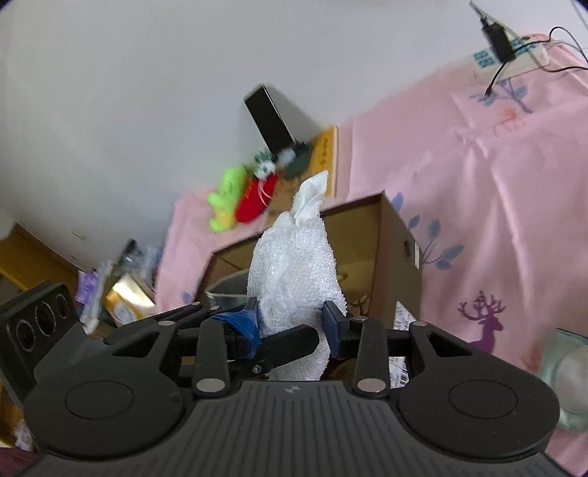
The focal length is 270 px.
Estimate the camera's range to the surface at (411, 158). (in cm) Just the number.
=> 40
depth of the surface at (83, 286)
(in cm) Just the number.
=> 98
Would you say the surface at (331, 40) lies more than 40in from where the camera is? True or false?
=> False.
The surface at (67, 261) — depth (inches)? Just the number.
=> 70
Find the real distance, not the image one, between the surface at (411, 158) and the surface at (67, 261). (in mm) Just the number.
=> 2568
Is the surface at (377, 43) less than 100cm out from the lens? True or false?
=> True.
